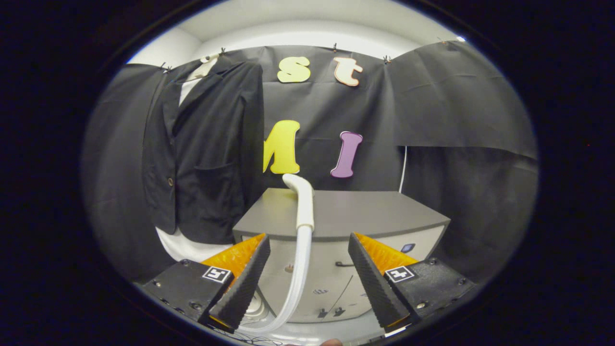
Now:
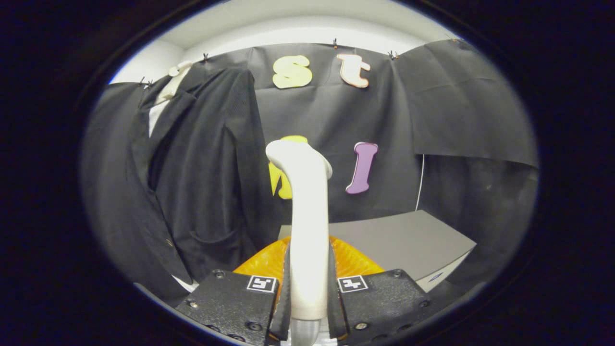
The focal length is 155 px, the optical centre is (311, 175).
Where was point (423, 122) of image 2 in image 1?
[405, 117]
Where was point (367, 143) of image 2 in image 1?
[352, 133]
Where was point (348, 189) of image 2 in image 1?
[332, 172]
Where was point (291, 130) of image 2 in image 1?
[287, 116]
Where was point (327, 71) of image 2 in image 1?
[324, 71]
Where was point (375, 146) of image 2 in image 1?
[359, 136]
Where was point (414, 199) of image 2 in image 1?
[396, 189]
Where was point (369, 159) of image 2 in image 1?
[353, 147]
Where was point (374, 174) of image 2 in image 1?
[358, 162]
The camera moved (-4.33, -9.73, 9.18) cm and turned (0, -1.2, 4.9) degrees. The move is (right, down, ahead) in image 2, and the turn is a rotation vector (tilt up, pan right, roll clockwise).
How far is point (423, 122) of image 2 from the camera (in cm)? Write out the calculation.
Same point in image 1: (405, 117)
Lens distortion: too large to triangulate
Depth by eye ≈ 50.7 cm
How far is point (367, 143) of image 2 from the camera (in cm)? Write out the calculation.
Same point in image 1: (352, 133)
Lens distortion: too large to triangulate
Depth by eye ≈ 61.9 cm
